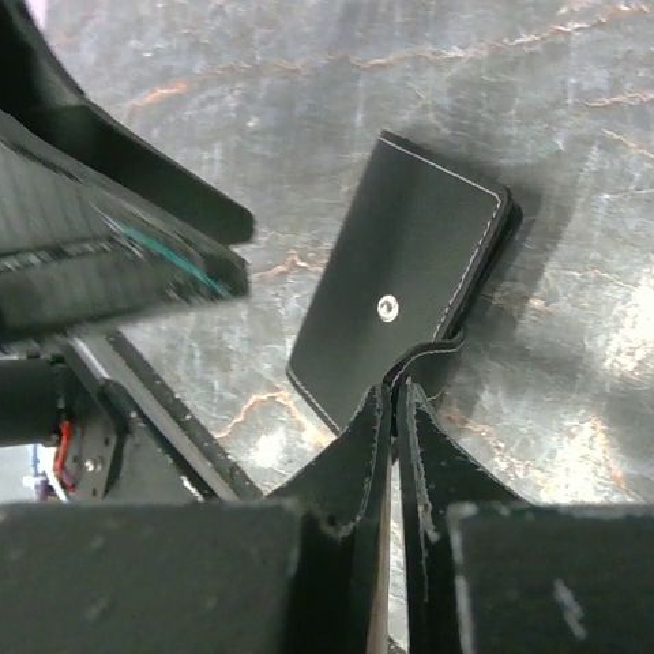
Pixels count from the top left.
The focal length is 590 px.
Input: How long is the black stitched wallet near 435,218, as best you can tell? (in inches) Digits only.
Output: 4.0
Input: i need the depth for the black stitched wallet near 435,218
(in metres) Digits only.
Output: 0.191
